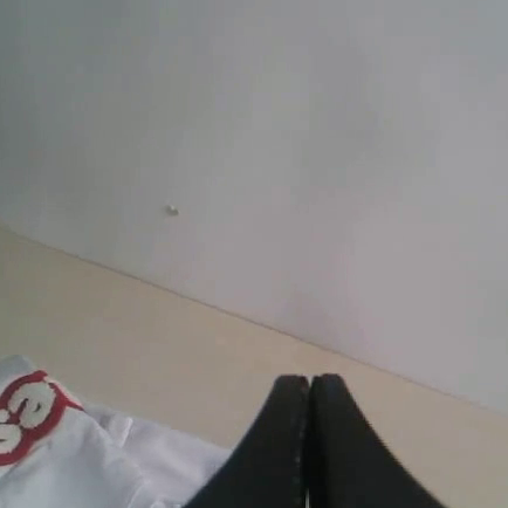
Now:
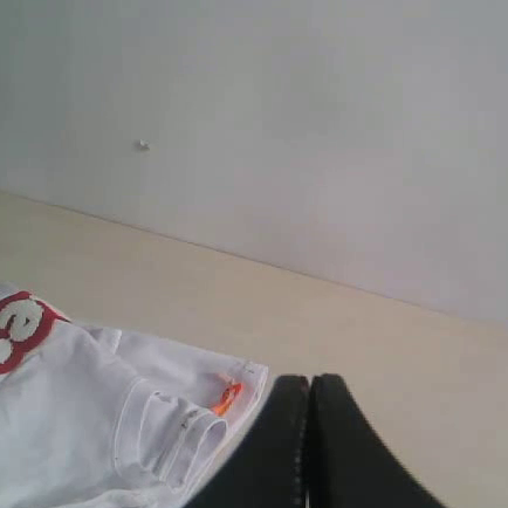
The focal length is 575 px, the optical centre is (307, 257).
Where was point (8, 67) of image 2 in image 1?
[48, 126]
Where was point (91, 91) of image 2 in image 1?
[126, 156]
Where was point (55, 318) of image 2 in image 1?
[67, 405]
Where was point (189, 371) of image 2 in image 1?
[196, 471]
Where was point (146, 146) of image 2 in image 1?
[176, 211]
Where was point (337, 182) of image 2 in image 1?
[365, 264]
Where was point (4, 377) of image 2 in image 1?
[9, 468]
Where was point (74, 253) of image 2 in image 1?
[96, 317]
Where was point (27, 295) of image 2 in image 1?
[42, 376]
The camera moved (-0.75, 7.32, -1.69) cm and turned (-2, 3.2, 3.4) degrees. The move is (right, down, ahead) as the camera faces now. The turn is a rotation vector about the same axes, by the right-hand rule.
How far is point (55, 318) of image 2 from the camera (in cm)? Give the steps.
In image 1: (67, 405)
Lens distortion: small
Without the rotation = (67, 405) rotated by (2, -3.2, -3.4) degrees = (40, 402)
Parallax in y = 402 - 318 = 84 px
Pixels from centre = 402 - 257 = 145 px
Depth = (focal length * move down - pixels from centre * move ahead) / parallax = (575 * 7.32 - 145 * (-1.69)) / 84 = (4209 - (-245.05)) / 84 = 4454.05 / 84 = 53.0 cm
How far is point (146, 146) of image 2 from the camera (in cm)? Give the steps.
In image 1: (176, 211)
Lens distortion: small
Without the rotation = (176, 211) rotated by (2, -3.2, -3.4) degrees = (138, 199)
Parallax in y = 199 - 146 = 53 px
Pixels from centre = 199 - 257 = -58 px
Depth = (focal length * move down - pixels from centre * move ahead) / parallax = (575 * 7.32 - (-58) * (-1.69)) / 53 = (4209 - 98.02) / 53 = 4110.98 / 53 = 77.6 cm
